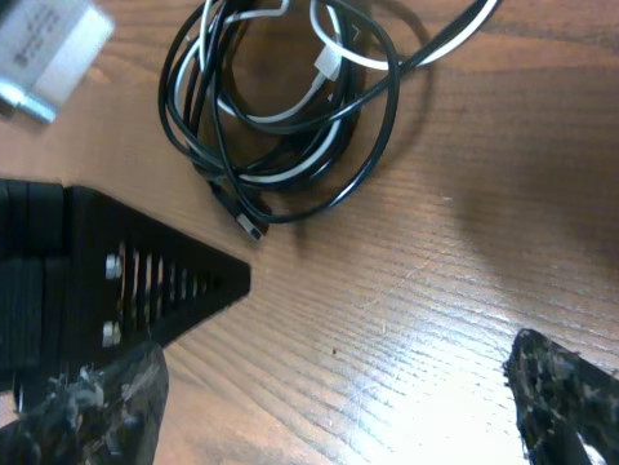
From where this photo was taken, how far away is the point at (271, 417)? roughly 21.2 cm
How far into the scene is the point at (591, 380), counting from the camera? roughly 7.6 cm
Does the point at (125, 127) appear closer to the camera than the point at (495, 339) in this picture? no
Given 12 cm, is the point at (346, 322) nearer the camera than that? no
